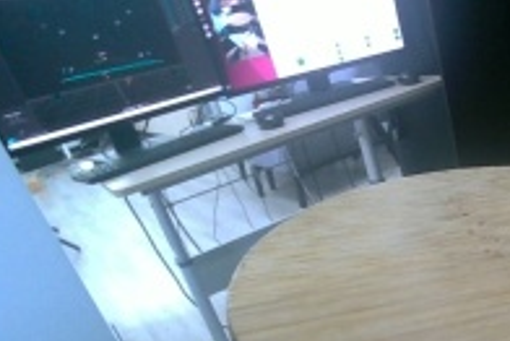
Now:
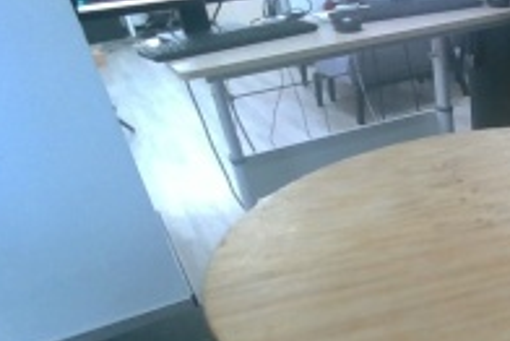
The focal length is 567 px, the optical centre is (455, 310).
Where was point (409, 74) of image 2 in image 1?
[338, 155]
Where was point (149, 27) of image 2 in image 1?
[84, 147]
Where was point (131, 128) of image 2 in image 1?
[76, 247]
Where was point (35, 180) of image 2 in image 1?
out of view
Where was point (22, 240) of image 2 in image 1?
out of view
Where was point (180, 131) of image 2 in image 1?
[126, 242]
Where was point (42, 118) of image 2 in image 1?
out of view
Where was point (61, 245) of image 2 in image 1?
out of view
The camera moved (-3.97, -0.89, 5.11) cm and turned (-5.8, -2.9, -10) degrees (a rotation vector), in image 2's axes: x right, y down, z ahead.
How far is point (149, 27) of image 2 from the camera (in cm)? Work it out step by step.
Same point in image 1: (84, 147)
Lens distortion: small
Corrected for the turn = (84, 147) rotated by (5.8, 2.9, 10) degrees = (149, 28)
Shift in y = 28 - 27 = 1 px, too small to triangulate
Depth by eye: about 153.0 cm
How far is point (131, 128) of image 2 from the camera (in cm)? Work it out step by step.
Same point in image 1: (76, 247)
Lens distortion: small
Corrected for the turn = (76, 247) rotated by (5.8, 2.9, 10) degrees = (130, 129)
Shift in x = 130 - 131 = -1 px, too small to triangulate
Depth by eye: about 347.1 cm
